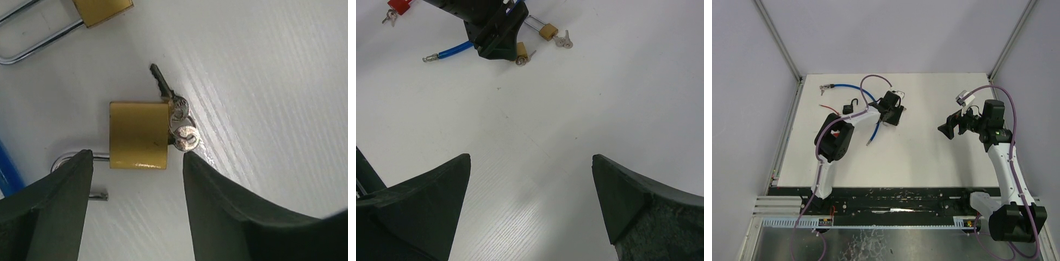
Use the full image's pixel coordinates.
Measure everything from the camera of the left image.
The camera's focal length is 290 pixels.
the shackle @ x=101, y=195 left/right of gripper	left
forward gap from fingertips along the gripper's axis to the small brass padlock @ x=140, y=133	1.1 centimetres
